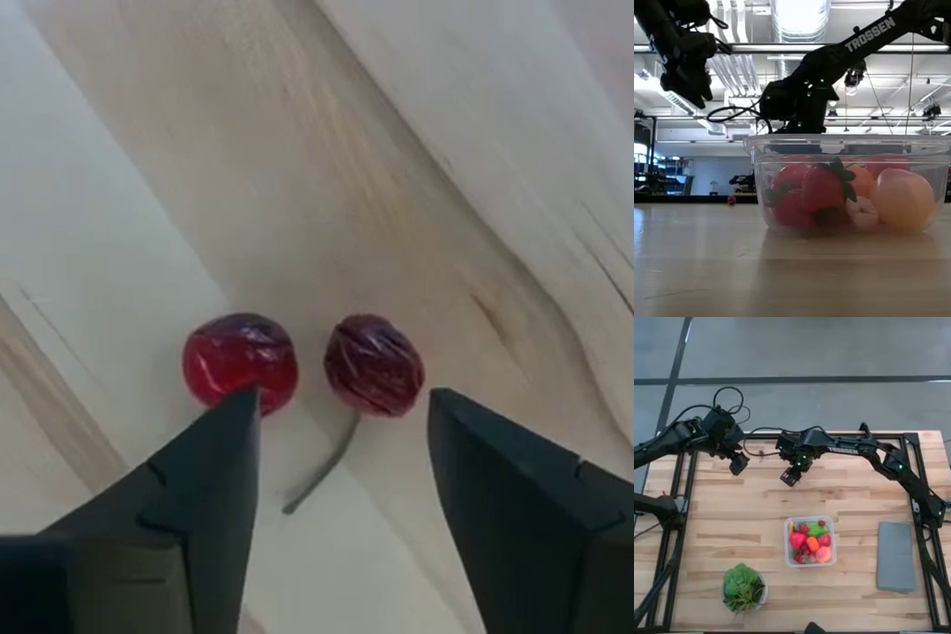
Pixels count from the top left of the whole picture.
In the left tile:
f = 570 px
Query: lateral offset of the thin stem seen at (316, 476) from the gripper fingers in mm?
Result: left 8 mm
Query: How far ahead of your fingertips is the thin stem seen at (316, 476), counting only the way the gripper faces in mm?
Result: roughly 14 mm
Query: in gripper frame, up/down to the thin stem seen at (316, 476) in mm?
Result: down 25 mm
